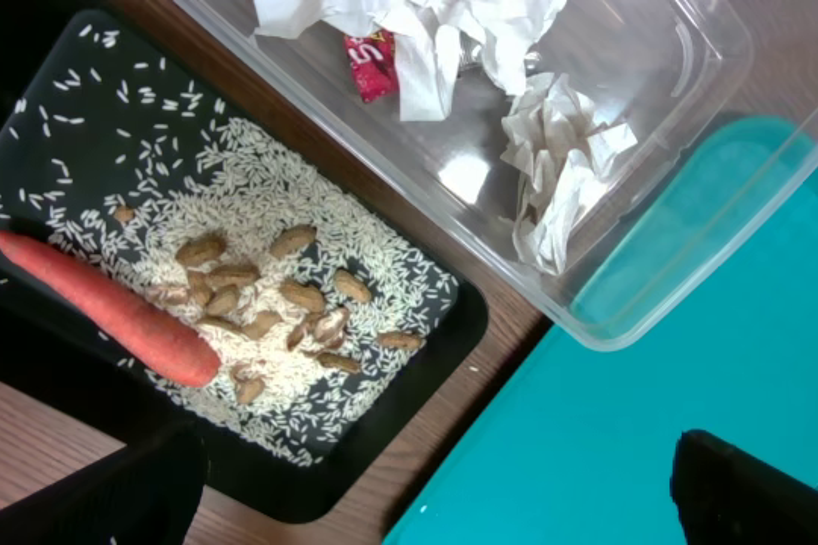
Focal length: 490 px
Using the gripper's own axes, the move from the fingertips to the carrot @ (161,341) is 15 cm left, 8 cm down and 15 cm forward.
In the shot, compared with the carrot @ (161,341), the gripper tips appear lower.
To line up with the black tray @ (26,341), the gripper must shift left.
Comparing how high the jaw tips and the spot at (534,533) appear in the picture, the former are higher.
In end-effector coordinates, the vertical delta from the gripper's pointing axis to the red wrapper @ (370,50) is 7 cm up.
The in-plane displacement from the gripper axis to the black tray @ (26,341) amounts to 23 cm left and 8 cm down.
